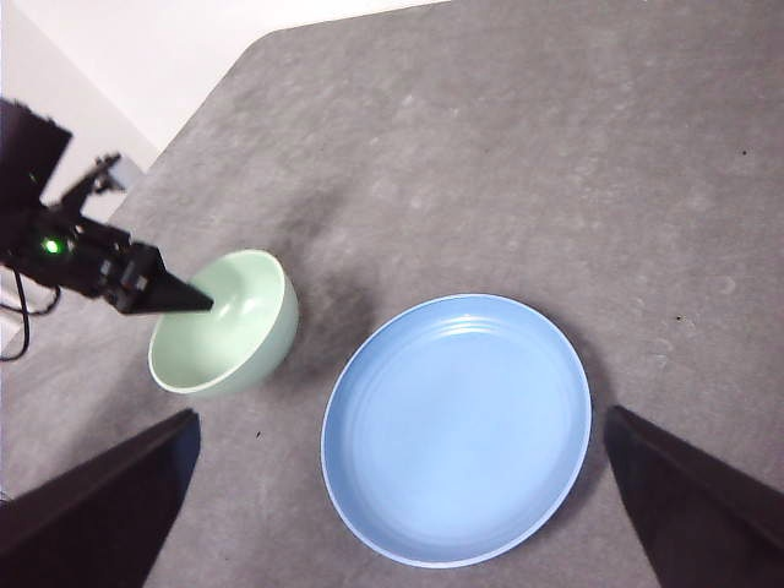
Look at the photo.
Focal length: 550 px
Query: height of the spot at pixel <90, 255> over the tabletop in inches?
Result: 7.0 inches
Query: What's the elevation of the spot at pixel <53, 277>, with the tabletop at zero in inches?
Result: 7.3 inches
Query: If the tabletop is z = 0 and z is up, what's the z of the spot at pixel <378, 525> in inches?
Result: 0.7 inches
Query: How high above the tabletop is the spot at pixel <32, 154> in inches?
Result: 9.9 inches
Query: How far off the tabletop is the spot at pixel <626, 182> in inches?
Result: 0.0 inches
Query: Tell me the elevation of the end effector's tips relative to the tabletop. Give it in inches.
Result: 10.4 inches
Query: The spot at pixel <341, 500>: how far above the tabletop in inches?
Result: 0.9 inches
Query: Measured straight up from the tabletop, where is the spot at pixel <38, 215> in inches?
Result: 8.6 inches
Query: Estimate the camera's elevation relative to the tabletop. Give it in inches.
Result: 14.6 inches
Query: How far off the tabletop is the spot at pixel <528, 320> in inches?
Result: 0.8 inches
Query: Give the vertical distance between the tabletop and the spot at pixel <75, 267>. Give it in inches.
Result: 7.1 inches
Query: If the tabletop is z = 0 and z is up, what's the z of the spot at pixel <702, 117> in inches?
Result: 0.0 inches
